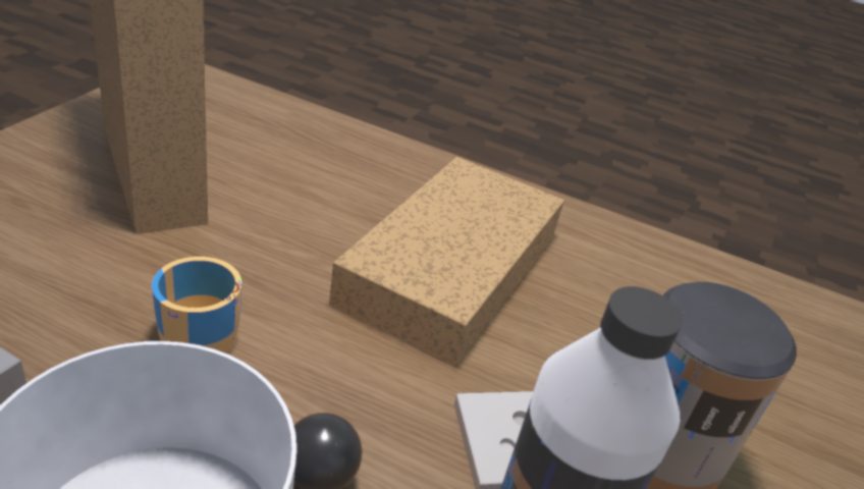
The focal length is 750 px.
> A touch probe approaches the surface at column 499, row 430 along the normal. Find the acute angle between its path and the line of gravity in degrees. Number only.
0
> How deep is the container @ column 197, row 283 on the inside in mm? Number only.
38
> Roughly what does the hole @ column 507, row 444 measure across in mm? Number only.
9
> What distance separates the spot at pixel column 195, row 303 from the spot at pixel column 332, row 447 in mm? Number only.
165
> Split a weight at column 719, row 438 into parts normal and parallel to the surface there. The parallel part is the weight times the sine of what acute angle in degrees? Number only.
90
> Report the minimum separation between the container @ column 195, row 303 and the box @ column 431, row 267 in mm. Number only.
65
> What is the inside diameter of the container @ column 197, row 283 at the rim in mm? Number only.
45
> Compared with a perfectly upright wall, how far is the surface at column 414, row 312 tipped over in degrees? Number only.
0
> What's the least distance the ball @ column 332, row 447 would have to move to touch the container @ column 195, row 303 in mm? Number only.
85
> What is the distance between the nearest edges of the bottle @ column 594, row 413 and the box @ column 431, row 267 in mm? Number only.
100
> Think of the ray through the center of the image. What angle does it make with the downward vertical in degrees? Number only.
54
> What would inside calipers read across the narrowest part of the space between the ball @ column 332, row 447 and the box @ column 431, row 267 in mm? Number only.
100
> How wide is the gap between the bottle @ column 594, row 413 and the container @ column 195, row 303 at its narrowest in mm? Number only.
189
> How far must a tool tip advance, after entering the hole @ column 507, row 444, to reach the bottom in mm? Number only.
4
